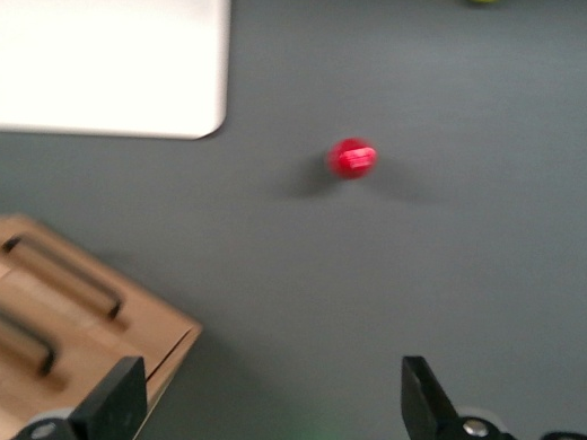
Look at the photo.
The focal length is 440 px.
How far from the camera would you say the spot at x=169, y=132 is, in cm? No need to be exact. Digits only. 65
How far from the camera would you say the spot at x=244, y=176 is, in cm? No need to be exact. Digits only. 66
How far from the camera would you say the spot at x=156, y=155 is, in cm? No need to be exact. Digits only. 66
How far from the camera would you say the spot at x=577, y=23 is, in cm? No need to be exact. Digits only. 62
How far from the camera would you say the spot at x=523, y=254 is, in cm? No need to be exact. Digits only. 66
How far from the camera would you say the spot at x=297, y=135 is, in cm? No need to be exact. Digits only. 65
